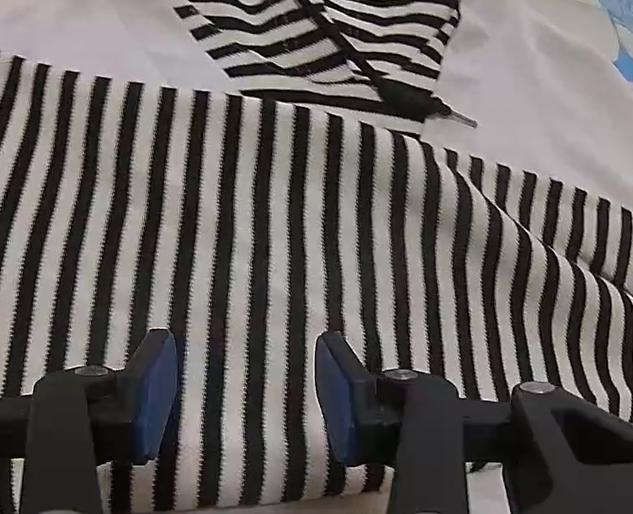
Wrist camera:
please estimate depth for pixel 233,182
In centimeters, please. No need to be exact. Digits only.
27

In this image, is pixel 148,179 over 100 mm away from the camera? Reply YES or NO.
YES.

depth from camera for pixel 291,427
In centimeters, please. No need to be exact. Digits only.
23

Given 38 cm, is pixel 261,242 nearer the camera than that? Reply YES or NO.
YES.

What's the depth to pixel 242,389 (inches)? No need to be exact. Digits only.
9

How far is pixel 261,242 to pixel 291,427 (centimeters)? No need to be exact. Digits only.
8

